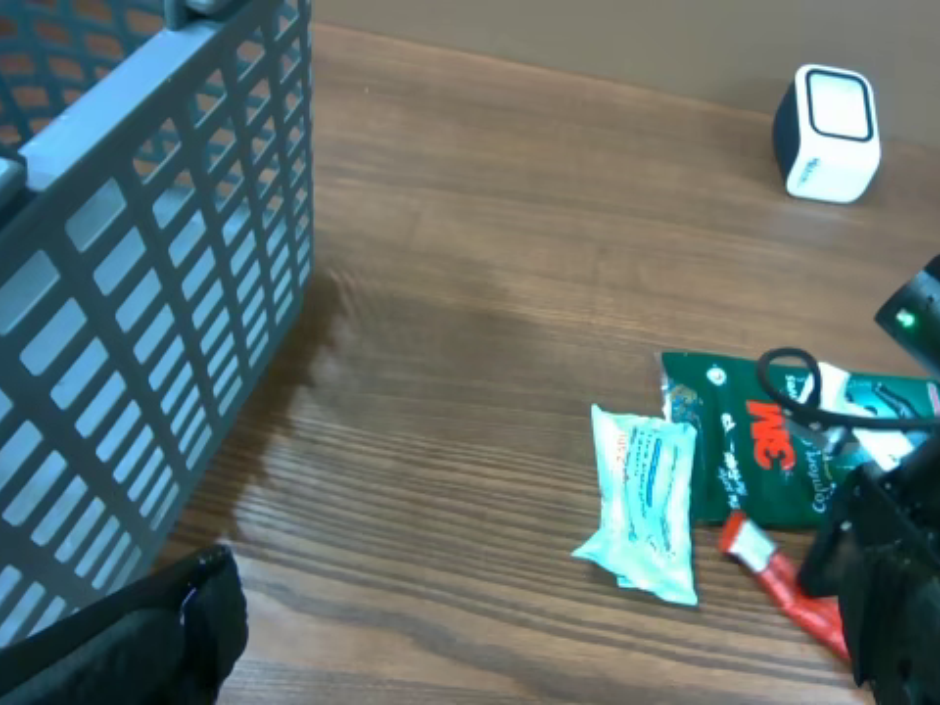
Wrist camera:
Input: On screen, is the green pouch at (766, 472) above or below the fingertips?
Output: above
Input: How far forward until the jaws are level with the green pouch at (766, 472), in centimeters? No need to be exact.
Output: 30cm
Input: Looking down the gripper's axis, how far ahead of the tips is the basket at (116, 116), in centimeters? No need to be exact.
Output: 15cm
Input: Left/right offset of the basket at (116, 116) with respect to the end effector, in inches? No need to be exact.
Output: left: 6in
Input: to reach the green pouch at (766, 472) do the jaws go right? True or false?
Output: true
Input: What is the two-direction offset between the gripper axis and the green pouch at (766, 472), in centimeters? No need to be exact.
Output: right: 15cm, then down: 20cm
